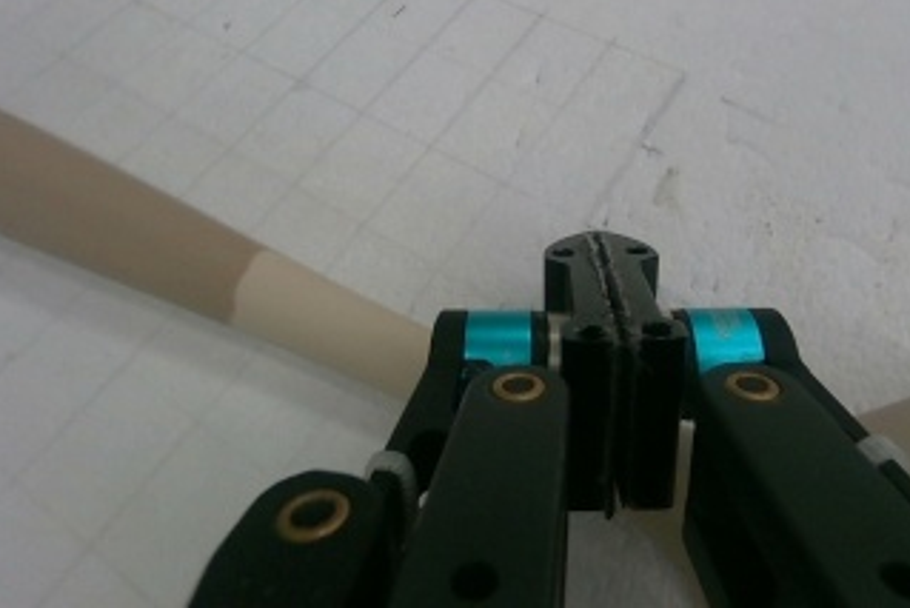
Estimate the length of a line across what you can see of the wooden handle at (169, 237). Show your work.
Real size ≈ 1.9 cm
Edge pixels: (147, 291), (184, 204)
Apparent size = √((184 − 147)² + (291 − 204)²) = 95 px
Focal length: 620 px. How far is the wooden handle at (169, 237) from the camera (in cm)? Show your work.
Depth = focal length × real size ÷ apparent size = 620 × 1.9 ÷ 95 = 12.4 cm
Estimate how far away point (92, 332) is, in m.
0.119
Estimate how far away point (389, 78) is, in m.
0.147
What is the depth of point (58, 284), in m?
0.125
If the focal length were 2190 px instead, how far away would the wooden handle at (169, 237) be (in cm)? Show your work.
Depth = focal length × real size ÷ apparent size = 2190 × 1.9 ÷ 95 = 43.8 cm
